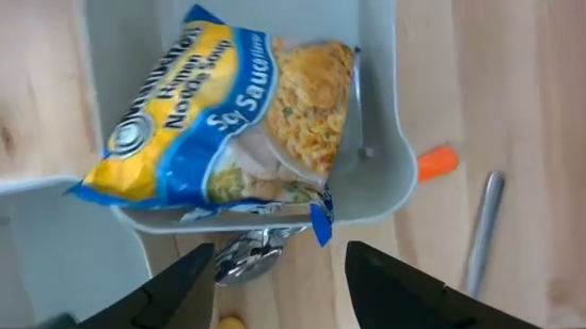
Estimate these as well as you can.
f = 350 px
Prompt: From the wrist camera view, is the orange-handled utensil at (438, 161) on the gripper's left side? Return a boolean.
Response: False

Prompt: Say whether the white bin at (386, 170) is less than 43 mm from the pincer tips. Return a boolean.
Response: False

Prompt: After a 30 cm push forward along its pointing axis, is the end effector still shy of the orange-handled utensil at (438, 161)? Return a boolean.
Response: False

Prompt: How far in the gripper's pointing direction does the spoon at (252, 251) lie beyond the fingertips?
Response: ~10.0 cm.

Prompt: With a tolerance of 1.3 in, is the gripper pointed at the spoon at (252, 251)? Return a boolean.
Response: False

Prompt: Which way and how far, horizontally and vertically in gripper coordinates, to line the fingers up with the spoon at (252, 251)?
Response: Left: 0.9 cm, down: 5.4 cm.

